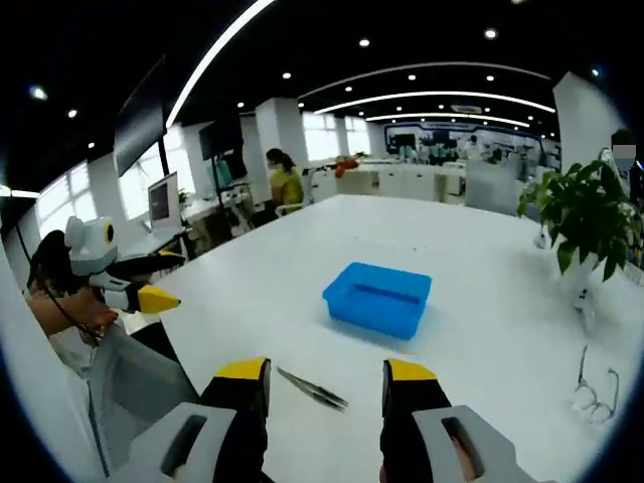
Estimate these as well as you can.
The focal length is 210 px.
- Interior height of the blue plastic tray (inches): 1.9
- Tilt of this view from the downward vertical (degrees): 67
